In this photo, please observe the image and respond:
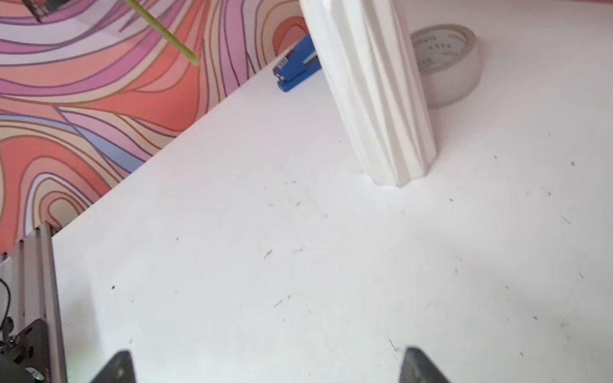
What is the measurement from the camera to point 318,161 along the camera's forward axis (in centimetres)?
49.9

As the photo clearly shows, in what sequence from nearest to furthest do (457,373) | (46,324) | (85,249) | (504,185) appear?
(457,373), (504,185), (46,324), (85,249)

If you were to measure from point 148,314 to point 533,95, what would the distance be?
18.34 inches

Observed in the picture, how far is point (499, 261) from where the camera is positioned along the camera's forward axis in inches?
13.60

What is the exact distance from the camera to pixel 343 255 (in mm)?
400

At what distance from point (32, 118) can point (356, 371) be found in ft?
1.830

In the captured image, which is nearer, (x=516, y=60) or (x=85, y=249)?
(x=516, y=60)

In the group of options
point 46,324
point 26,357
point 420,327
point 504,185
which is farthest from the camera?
point 46,324

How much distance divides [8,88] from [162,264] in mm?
339

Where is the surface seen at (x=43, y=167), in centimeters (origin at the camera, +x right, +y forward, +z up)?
(-41.8, 60.5, 3.6)

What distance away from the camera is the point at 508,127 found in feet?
1.401

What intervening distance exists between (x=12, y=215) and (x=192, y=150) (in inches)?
11.89

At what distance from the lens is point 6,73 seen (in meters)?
0.525

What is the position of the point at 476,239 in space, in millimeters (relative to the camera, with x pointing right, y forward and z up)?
(142, 364, -35)

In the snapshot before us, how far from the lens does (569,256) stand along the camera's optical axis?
1.080 feet

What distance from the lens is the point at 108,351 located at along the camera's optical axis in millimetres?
429

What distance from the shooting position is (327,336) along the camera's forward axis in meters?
0.356

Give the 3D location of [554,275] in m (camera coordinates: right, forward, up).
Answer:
(0.181, 0.325, -0.055)

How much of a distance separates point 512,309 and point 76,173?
0.629 m

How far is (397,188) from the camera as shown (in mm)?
429

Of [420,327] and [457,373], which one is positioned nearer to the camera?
[457,373]

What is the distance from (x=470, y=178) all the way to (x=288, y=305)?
20.7cm

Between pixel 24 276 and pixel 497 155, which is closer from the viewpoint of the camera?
pixel 497 155
